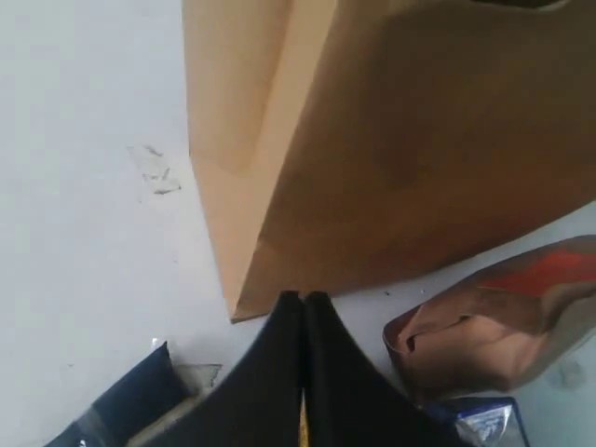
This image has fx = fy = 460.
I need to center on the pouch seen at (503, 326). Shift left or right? right
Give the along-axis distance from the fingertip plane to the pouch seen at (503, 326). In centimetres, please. 8.5 cm
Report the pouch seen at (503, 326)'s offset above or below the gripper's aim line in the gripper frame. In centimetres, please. down by 6.0 cm
